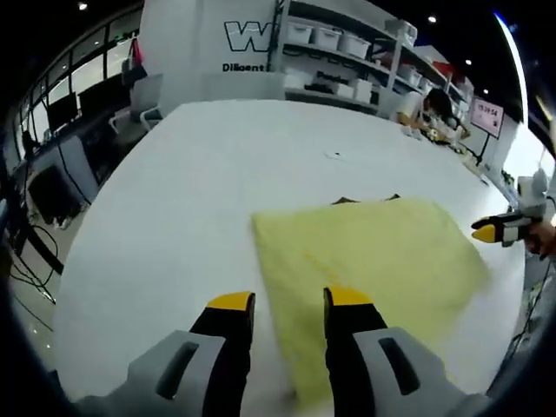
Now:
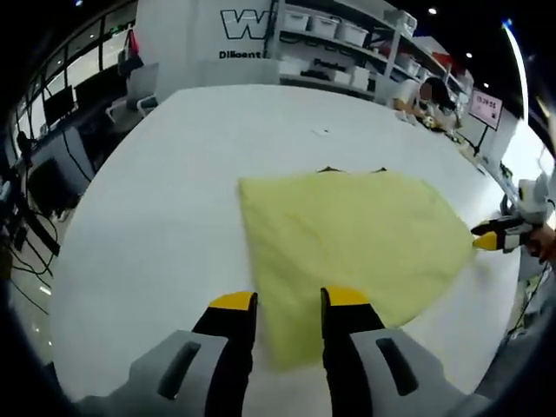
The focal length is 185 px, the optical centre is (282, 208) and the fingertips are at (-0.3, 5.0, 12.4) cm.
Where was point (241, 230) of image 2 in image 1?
[256, 273]
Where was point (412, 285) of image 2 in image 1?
[424, 316]
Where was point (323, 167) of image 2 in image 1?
[337, 198]
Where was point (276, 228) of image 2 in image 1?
[293, 268]
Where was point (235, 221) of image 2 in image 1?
[250, 262]
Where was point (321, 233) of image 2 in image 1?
[337, 268]
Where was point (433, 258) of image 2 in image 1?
[445, 286]
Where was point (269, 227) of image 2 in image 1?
[286, 269]
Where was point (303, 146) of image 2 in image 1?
[315, 172]
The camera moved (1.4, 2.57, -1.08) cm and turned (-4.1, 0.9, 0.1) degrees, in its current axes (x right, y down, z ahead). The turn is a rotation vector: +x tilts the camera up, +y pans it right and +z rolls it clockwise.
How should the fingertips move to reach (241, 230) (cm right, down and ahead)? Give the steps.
Same point in image 1: (256, 273)
Lens distortion: small
Corrected for the turn = (256, 273) rotated by (4.1, -0.9, -0.1) degrees = (254, 259)
Parallax in y = 259 - 230 = 29 px
Pixels from centre = 259 - 208 = 51 px
Depth = (focal length × move down - pixels from centre × move ahead) / parallax = (185 × 2.57 - 51 × (-1.08)) / 29 = (475.45 - (-55.08)) / 29 = 530.53 / 29 = 18.3 cm
Right of the camera = (x - centre x) × depth / focal length = (241 - 282) × 18.3 / 185 = -4.1 cm
Down from the camera = (y - centre y) × depth / focal length = (230 - 208) × 18.3 / 185 = 2.2 cm
Offset = (right, down, depth) - fingertips = (-4.1, 2.2, 18.3) - (-0.3, 5.0, 12.4) = (-3.8, -2.8, 5.9) cm
If I closed now, would that point be between the fingertips? no
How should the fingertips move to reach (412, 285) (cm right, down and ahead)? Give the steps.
Same point in image 1: (424, 316)
Lens distortion: too large to triangulate
Depth ≈ 14.9 cm
Right of the camera ≈ 14.0 cm
Down from the camera ≈ 8.3 cm
Offset = (right, down, depth) - fingertips = (14.0, 8.3, 14.9) - (-0.3, 5.0, 12.4) = (14.3, 3.3, 2.5) cm
If I closed now, would that point be between the fingertips? no
